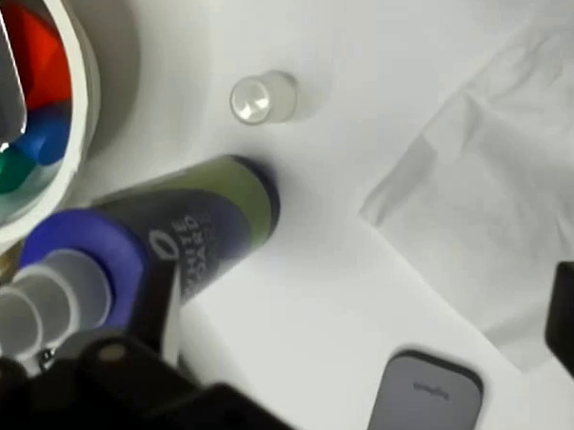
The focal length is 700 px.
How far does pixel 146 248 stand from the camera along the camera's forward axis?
229 mm

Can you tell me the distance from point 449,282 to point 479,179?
5.0 centimetres

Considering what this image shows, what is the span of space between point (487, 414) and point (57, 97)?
260 mm

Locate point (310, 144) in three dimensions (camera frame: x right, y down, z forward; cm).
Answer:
(1.1, -3.4, 33.8)

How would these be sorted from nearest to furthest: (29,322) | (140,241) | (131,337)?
1. (131,337)
2. (29,322)
3. (140,241)

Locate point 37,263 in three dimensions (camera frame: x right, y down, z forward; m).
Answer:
(-0.080, 0.015, 0.217)

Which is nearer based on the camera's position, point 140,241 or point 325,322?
point 140,241

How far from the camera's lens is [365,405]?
35.9cm

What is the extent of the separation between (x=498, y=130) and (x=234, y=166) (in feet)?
0.385

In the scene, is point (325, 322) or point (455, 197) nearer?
point (455, 197)

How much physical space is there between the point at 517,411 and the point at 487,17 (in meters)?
0.180

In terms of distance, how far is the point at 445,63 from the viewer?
0.312m

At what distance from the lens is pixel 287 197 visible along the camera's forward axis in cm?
34.7

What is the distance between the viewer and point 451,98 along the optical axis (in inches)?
12.30

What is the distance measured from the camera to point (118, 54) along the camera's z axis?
35.8 cm

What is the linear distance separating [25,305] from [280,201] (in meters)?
0.171

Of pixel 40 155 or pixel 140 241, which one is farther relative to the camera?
pixel 40 155

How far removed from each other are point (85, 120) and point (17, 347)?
0.456ft

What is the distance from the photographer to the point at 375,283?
343 mm

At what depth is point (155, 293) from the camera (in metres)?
0.136

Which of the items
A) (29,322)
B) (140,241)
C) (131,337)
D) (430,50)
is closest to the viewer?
(131,337)

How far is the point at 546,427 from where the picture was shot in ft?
1.099

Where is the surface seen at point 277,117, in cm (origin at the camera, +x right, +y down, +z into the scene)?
(-0.5, -4.4, 31.7)
